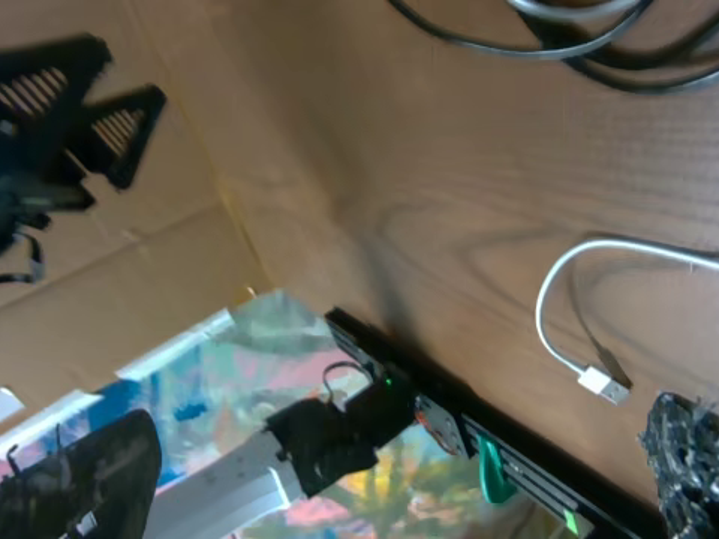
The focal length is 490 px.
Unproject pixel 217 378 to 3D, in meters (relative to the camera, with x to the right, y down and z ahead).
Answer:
(-0.305, 0.236, 1.078)

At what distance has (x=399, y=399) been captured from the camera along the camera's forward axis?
20.20 inches

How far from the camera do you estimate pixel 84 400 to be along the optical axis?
3.147ft

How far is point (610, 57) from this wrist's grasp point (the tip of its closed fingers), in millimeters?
165

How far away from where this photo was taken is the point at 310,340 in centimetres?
114.3

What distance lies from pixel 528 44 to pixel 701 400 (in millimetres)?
185

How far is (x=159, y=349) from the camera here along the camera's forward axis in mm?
991

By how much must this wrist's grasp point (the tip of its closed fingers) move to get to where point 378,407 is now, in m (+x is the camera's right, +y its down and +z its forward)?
(0.014, 0.110, 0.412)

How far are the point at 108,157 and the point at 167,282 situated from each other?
25.23 inches

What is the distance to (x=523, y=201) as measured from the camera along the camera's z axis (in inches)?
10.10

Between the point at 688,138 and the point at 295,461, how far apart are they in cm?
40.4

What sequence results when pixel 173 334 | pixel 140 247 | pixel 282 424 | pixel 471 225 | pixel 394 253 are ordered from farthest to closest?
pixel 173 334
pixel 140 247
pixel 282 424
pixel 394 253
pixel 471 225

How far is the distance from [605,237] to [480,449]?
11.48 inches

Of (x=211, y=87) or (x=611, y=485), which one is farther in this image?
(x=211, y=87)

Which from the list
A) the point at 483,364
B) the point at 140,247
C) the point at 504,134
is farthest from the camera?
the point at 140,247

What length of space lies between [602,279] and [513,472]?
26.1 centimetres

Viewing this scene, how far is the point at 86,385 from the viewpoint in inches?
37.47

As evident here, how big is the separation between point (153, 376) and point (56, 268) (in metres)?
0.291

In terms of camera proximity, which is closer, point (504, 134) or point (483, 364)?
point (504, 134)

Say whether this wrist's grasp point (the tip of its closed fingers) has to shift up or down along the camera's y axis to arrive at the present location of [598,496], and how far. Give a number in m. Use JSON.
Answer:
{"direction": "down", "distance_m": 0.127}

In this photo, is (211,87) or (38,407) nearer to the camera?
(211,87)

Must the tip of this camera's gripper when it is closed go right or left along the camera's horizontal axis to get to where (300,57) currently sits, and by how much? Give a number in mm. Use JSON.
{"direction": "left", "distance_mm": 53}

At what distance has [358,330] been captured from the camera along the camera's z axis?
0.624 meters

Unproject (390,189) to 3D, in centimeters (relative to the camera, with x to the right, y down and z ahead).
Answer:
(2.5, -6.3, 38.0)

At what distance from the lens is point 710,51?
0.146m

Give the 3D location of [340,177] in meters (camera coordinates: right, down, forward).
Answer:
(-0.016, -0.084, 0.448)

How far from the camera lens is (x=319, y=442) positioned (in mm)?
470
